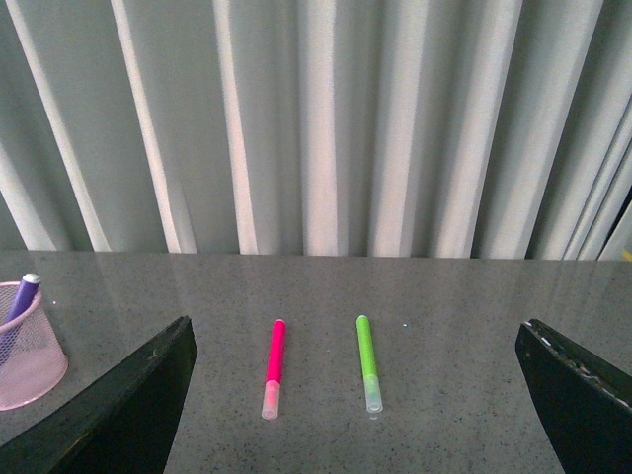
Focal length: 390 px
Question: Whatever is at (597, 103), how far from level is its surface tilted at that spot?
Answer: 90°

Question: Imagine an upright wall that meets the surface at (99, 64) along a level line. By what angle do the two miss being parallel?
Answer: 6°

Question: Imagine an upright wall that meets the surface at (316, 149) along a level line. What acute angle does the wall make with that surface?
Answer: 1°

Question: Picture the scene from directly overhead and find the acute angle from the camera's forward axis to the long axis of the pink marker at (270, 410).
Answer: 0°

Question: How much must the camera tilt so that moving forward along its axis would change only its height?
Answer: 63°

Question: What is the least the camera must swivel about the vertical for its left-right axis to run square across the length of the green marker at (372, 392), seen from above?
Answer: 0°

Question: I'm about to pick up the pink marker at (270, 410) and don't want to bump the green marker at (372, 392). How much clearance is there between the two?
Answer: 88 mm

